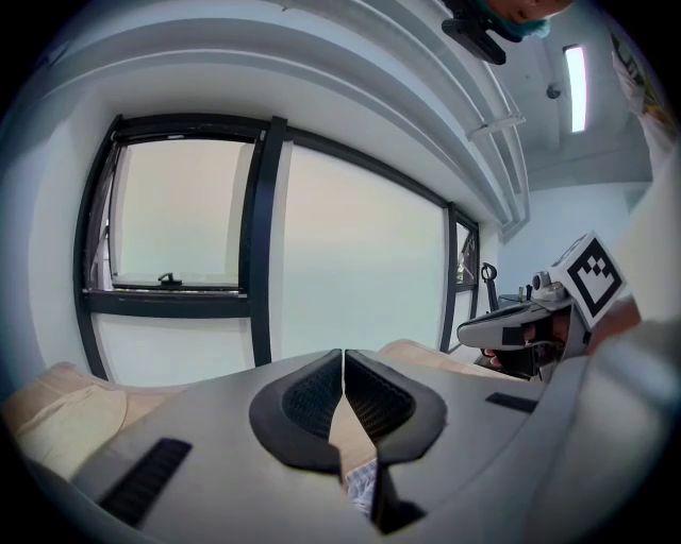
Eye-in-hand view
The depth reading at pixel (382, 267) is 1058 millimetres.
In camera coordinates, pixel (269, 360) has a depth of 608 millimetres.
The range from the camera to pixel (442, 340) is 1465 millimetres.
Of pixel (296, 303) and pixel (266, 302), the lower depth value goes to pixel (266, 302).
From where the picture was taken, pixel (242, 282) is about 579 millimetres away.
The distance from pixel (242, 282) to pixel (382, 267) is 826 millimetres.
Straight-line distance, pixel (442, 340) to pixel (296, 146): 2073 millimetres.
